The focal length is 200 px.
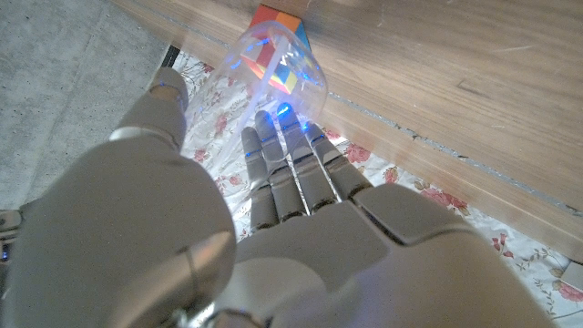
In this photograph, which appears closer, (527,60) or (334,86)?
(527,60)

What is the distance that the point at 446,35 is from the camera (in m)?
0.123

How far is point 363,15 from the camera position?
0.471 ft

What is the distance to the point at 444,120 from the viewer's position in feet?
0.685

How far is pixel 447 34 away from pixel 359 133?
312 millimetres

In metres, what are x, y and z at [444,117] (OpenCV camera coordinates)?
(0.156, -0.047, 0.202)

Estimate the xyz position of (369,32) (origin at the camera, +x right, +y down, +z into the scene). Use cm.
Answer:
(6.2, -9.5, 15.4)

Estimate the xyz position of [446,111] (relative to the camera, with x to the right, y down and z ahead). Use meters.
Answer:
(0.150, -0.049, 0.191)

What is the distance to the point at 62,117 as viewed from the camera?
0.659 metres

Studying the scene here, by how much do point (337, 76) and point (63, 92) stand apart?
85.4 centimetres

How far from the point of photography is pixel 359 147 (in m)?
0.550

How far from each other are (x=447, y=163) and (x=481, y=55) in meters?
0.233

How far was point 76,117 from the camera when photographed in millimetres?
688

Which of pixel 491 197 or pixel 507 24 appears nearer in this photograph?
pixel 507 24

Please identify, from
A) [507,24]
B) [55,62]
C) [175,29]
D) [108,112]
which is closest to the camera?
[507,24]

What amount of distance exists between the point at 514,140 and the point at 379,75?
0.125 m

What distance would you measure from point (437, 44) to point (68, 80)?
933 mm

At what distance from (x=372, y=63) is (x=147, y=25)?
77.4 centimetres

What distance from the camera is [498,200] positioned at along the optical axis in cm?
33.3

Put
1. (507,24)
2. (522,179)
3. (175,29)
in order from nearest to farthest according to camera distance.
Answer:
(507,24) < (522,179) < (175,29)

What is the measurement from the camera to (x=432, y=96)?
0.599 feet

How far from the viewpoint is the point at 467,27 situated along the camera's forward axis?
11.1 centimetres

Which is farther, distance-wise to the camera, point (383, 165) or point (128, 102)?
point (128, 102)
